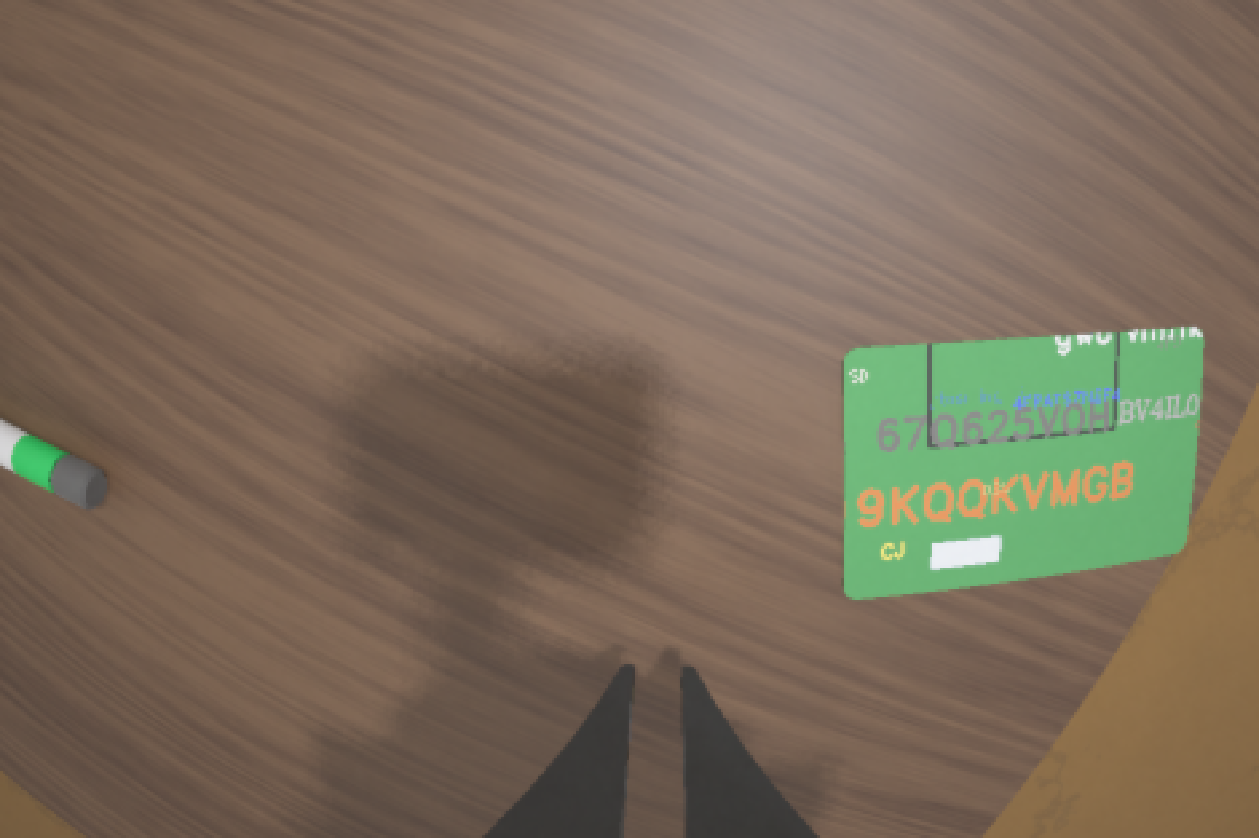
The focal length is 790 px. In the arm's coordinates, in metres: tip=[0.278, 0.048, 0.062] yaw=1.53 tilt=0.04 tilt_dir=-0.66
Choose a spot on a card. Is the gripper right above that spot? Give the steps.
Card: at (1016, 456)
Going straight down, the gripper lands at: (660, 626)
Gap right in the picture ≈ 0.073 m
Gap up in the picture ≈ 0.039 m
Picture right, in the arm's axes = (cos(yaw), sin(yaw)) = (cos(1.53), sin(1.53)) = (0.041, 0.999)
Picture up, in the arm's axes = (-sin(yaw), cos(yaw)) = (-0.999, 0.041)
Move = gap right × picture right + gap up × picture up = 0.073 × (0.041, 0.999) + 0.039 × (-0.999, 0.041) = (-0.036, 0.075) m
Goal = tip + move = (0.278, 0.048) + (-0.036, 0.075) = (0.242, 0.123) m
Distance to move = √((-0.036)² + 0.075²) = 0.083 m
Lined up (within 0.02 m)? 0.083 ≥ 0.02, so no
